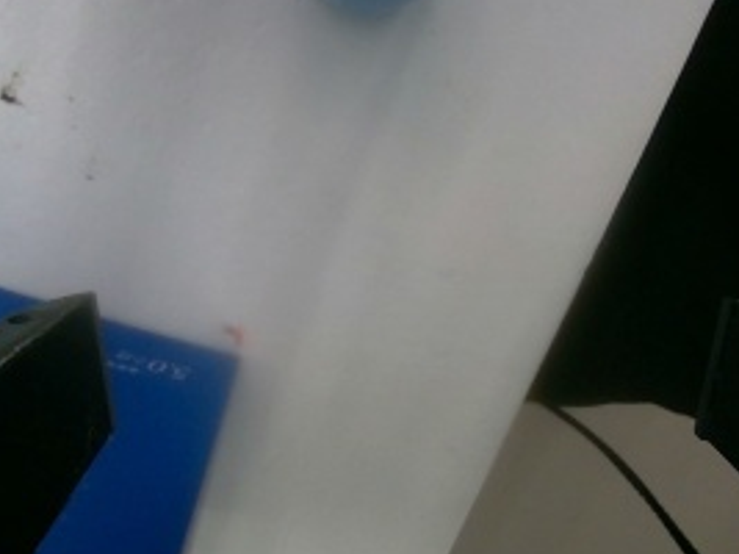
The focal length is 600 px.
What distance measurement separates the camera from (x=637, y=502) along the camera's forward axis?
43.42 inches

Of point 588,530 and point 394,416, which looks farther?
point 588,530

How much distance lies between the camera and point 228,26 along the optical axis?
23.3 centimetres

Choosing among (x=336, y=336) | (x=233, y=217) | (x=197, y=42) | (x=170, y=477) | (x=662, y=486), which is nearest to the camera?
(x=170, y=477)

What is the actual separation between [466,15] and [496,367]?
0.156 metres

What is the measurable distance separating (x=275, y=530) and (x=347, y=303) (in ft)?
0.455

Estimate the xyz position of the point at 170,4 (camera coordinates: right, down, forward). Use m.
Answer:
(-0.077, -0.104, 0.229)

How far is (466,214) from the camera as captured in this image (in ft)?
0.867

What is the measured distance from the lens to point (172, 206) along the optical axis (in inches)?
10.07

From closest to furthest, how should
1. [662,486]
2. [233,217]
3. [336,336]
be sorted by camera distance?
[233,217]
[336,336]
[662,486]

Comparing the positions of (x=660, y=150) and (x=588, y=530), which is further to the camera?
(x=588, y=530)

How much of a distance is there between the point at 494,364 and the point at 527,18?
152 millimetres

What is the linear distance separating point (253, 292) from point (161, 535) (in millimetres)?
116

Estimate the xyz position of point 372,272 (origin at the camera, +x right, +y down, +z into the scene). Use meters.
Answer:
(0.001, -0.002, 0.271)

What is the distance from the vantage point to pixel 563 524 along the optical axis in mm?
1105

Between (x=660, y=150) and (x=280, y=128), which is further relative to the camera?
(x=660, y=150)

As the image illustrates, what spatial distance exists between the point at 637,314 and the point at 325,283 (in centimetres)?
18.6

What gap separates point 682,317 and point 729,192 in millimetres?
75

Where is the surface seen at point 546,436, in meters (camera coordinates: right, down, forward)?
(0.302, 0.273, 1.033)

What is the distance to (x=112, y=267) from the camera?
0.264 m

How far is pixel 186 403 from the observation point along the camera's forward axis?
0.241 m

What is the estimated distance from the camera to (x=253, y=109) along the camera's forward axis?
24.4 centimetres

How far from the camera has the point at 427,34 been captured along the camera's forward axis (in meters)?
0.238
